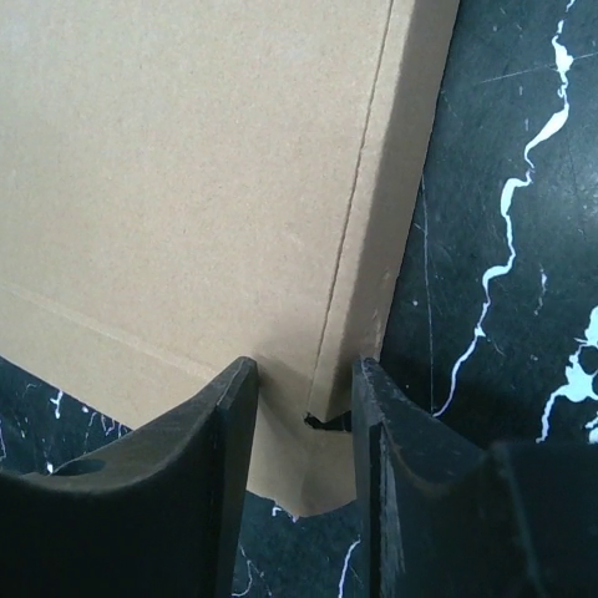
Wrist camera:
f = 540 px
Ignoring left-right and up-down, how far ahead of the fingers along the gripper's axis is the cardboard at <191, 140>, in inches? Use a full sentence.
The fingertips would draw level with the cardboard at <191, 140> after a forward move of 2.3 inches.
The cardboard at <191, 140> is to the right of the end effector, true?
No
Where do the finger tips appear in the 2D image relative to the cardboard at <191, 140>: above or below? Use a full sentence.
The finger tips appear below the cardboard at <191, 140> in the 2D image.
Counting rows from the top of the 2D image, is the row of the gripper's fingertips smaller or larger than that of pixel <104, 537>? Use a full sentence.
The row number is smaller for the gripper's fingertips.
